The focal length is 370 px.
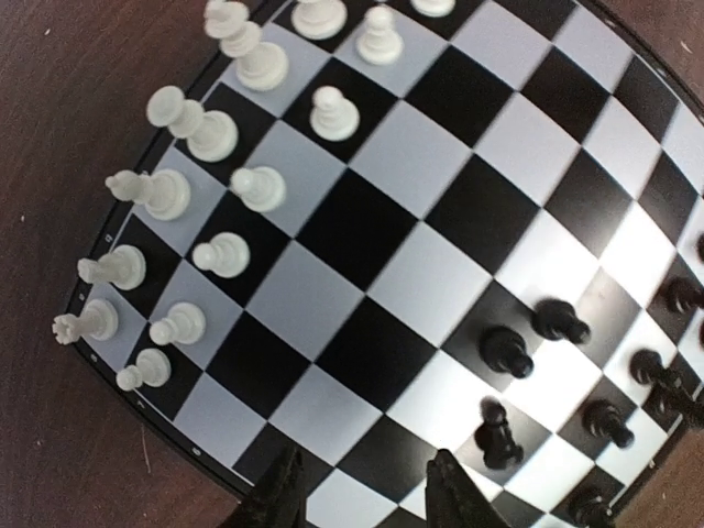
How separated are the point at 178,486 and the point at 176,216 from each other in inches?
5.46

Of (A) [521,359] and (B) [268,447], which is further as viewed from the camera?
(B) [268,447]

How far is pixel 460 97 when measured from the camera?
0.121 metres

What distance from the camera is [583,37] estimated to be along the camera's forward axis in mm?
116

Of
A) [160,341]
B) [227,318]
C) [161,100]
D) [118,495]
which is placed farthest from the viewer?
[118,495]

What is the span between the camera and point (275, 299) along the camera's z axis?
0.129 meters

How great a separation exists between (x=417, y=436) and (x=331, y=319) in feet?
0.182

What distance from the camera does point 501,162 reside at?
0.122 metres

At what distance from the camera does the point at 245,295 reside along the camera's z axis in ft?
0.426

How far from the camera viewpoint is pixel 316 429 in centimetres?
13.2

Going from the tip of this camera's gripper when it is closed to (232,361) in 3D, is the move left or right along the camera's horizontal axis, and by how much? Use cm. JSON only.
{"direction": "left", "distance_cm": 5.0}

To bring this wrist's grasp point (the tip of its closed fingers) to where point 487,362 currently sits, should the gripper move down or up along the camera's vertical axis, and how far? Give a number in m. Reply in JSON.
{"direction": "up", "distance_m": 0.021}

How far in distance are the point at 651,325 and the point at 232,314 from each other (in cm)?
17.0

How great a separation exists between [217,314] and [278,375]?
0.032 metres

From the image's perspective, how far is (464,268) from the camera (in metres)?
0.125

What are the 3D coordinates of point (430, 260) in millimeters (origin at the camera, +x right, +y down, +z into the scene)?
(23, -5, 126)

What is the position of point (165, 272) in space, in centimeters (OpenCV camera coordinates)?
(-7.7, -0.1, 13.1)

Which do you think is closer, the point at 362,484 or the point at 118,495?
the point at 362,484

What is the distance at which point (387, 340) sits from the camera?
0.421ft

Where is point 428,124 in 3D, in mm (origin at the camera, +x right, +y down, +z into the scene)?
(23, -53, 122)

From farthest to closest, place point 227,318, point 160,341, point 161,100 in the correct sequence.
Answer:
point 227,318 > point 160,341 > point 161,100

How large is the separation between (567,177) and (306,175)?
0.096 meters

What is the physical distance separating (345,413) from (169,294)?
82 millimetres

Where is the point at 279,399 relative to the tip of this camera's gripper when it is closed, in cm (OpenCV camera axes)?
(-3.2, -0.6, 3.9)

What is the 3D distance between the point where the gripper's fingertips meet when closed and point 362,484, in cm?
5.1

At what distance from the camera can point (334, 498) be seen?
0.442 ft

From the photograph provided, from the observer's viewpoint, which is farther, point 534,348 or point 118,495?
point 118,495
